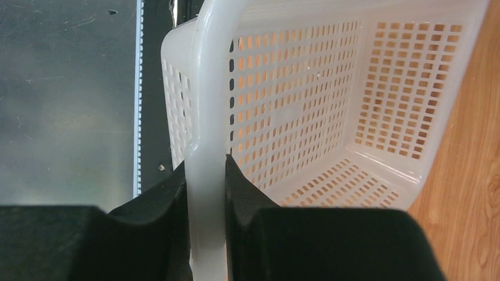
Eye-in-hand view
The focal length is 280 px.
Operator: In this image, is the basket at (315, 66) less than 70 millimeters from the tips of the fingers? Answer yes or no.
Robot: No.
